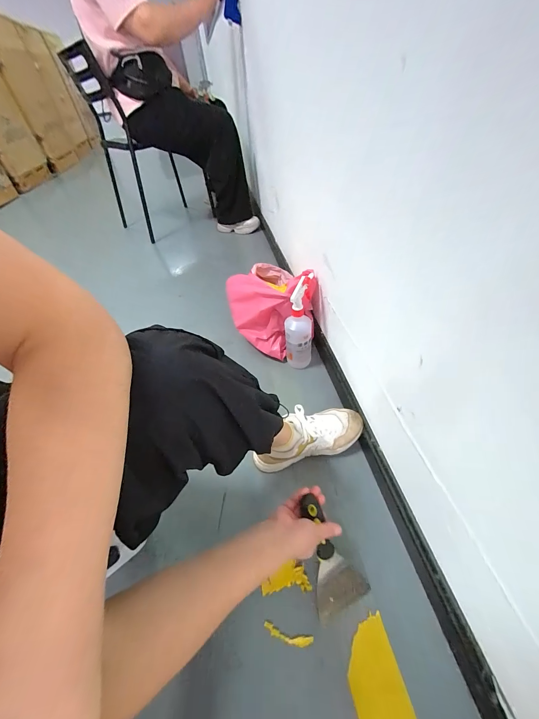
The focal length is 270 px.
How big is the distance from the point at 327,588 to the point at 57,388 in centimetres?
53.9

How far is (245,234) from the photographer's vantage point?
1.626 meters

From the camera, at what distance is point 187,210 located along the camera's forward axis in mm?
2166

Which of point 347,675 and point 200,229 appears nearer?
point 347,675

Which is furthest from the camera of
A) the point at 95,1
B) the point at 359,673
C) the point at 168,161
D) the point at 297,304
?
the point at 168,161

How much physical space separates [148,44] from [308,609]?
1.925 metres

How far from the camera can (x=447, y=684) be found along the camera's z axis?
1.277ft

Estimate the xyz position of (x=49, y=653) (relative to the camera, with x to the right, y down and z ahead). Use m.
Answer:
(-0.104, 0.138, 0.128)

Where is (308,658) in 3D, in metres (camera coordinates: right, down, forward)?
(0.059, 0.455, 0.416)

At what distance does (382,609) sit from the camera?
459mm

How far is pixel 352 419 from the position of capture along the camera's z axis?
1.967ft

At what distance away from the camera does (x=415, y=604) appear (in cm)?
46.0

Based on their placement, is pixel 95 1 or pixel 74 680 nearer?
pixel 74 680

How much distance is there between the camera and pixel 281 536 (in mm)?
356

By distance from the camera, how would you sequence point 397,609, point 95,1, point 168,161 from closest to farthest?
1. point 397,609
2. point 95,1
3. point 168,161

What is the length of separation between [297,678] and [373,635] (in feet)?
0.421

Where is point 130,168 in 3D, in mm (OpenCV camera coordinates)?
(-772, -1061, 1517)

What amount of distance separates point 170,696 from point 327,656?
23.5cm

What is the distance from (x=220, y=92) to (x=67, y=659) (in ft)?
7.442

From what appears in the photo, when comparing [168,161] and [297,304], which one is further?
[168,161]

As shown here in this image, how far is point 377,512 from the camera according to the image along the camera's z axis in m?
0.575

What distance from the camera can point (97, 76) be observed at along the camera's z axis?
4.057ft

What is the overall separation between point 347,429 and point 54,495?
53.2 centimetres
